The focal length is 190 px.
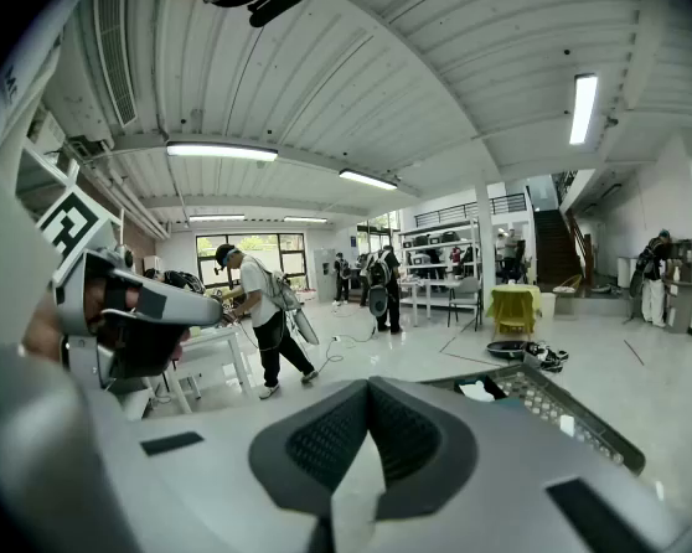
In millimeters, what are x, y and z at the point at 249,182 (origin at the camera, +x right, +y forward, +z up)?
(-1796, 3128, 1721)

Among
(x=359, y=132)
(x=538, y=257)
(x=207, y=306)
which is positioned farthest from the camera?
(x=538, y=257)

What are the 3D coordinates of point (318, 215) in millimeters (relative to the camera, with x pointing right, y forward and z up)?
(-796, 5139, 1718)

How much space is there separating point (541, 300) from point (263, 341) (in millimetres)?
2922

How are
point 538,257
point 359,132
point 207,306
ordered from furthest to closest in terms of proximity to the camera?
point 538,257, point 359,132, point 207,306

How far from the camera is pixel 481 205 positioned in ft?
10.034

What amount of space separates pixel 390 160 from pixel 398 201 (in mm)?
1895

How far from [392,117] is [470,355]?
114.63 inches

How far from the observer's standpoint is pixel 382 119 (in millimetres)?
1836

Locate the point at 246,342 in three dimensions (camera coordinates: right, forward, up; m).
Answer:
(-1.804, 3.076, -1.162)

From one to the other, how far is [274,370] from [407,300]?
3462mm

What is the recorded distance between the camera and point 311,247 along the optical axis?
218.41 inches

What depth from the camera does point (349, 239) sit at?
571.5 cm

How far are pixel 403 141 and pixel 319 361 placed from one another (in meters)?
3.194

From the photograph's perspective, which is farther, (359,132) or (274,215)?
(274,215)

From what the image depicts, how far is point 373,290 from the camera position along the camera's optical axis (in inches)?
107.15

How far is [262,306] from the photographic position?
152.4cm

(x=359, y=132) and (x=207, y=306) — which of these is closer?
(x=207, y=306)

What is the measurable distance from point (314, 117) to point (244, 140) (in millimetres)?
911

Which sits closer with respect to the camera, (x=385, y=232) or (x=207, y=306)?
(x=207, y=306)

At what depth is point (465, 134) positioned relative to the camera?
191.2 cm

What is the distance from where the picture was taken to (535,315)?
154.7 cm

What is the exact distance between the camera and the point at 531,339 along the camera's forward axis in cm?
161.5
